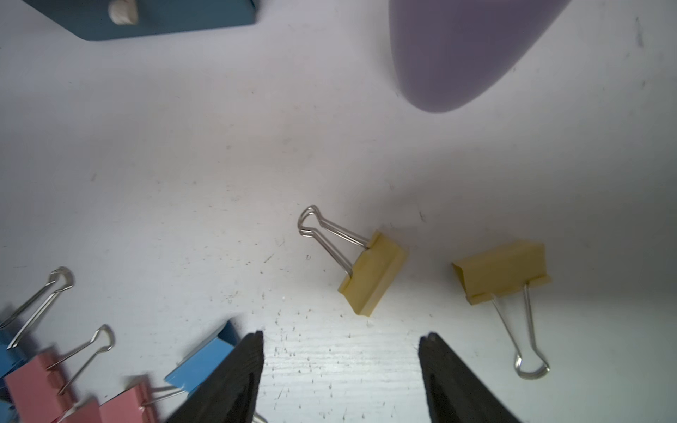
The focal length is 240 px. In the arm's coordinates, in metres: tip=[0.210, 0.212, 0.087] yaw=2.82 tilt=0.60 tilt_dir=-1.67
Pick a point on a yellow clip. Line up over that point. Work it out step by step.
Yellow clip: at (370, 276)
Spot straight below the gripper: (355, 302)
Gap right in the image ~ 0.009 m
Gap up in the image ~ 0.016 m
Image right, in the arm's axes = (cos(yaw), sin(yaw)) = (cos(2.82), sin(2.82)) = (-0.949, 0.316)
Image up, in the arm's axes = (-sin(yaw), cos(yaw)) = (-0.316, -0.949)
Move = gap right * image right + gap up * image up = 0.009 * (-0.949, 0.316) + 0.016 * (-0.316, -0.949) = (-0.014, -0.012) m
Goal = tip + move = (0.210, 0.212) + (-0.014, -0.012) = (0.196, 0.200) m
Length of the move = sqrt((-0.014)**2 + (-0.012)**2) = 0.018 m
Lined up before moving (within 0.02 m)? 0.018 < 0.02, so yes
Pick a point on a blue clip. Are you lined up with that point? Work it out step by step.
Blue clip: at (196, 367)
Spot straight below the gripper: (355, 302)
Gap right in the image ~ -0.115 m
Gap up in the image ~ -0.047 m
Image right, in the arm's axes = (cos(yaw), sin(yaw)) = (cos(2.82), sin(2.82)) = (-0.949, 0.316)
Image up, in the arm's axes = (-sin(yaw), cos(yaw)) = (-0.316, -0.949)
Move = gap right * image right + gap up * image up = -0.115 * (-0.949, 0.316) + (-0.047) * (-0.316, -0.949) = (0.124, 0.008) m
Goal = tip + move = (0.210, 0.212) + (0.124, 0.008) = (0.334, 0.220) m
Length of the move = sqrt(0.124**2 + 0.008**2) = 0.124 m
Lined up (within 0.02 m)? 0.124 >= 0.02, so no
